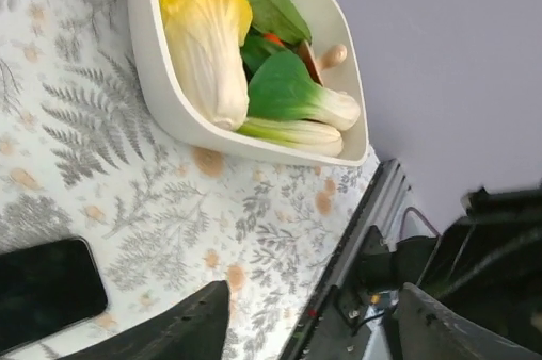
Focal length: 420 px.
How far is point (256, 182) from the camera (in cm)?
53.8
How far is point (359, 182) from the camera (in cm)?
75.2
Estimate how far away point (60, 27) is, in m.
0.37
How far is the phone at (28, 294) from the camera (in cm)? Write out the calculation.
Real size ≈ 6.8 cm
Opposite edges: (12, 251), (43, 336)
Size in pixels = √((43 − 12)² + (336 − 251)²) = 90 px
Distance = focal length × real size ÷ size in pixels = 420 × 6.8 ÷ 90 = 31.7 cm
